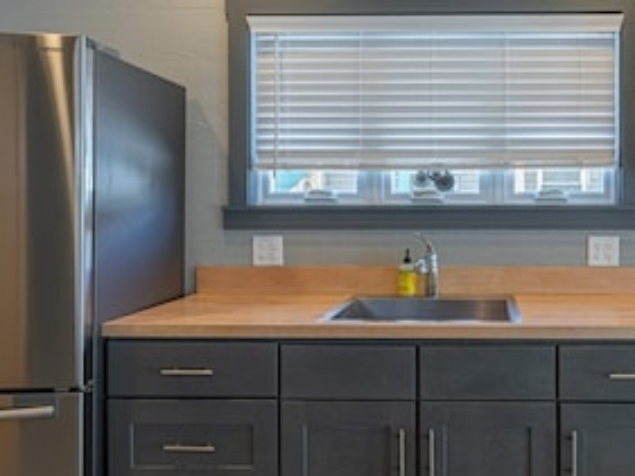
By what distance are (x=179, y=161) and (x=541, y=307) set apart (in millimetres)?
1489

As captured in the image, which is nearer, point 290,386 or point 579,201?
point 290,386

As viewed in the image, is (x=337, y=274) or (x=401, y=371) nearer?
(x=401, y=371)

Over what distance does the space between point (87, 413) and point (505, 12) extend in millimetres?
2003

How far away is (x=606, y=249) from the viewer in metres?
2.53

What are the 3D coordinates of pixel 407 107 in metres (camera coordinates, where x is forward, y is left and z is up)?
(2.72, -0.37, 0.52)

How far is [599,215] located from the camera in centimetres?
252

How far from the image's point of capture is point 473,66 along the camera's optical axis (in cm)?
266

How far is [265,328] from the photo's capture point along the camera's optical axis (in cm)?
215

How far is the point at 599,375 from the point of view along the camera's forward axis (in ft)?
6.30

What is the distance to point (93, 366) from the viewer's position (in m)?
2.23

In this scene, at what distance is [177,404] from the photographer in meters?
2.22

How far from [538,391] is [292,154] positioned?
1.39 meters

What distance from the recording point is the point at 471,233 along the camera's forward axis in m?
2.68

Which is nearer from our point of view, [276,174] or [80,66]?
[80,66]

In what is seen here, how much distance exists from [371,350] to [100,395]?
82cm

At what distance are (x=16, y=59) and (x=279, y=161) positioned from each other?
3.26 feet

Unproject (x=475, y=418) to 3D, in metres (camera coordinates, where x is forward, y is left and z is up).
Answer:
(2.01, -0.48, -0.54)

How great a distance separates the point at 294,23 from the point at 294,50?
105 mm

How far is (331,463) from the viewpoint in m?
2.12

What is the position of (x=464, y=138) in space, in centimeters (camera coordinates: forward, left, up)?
(267, -59, 40)
